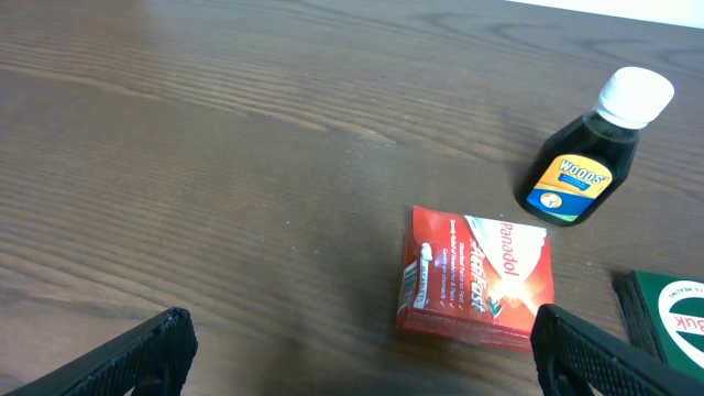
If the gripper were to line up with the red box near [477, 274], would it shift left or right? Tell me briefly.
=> My answer: right.
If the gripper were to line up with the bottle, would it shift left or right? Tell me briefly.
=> My answer: right.
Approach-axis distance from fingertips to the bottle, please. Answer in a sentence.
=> It's 13.6 cm.
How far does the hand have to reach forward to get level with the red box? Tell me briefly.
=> About 8.9 cm, forward only.
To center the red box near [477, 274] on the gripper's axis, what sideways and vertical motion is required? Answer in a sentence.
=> Move the gripper 7.0 cm to the right and 5.3 cm down.
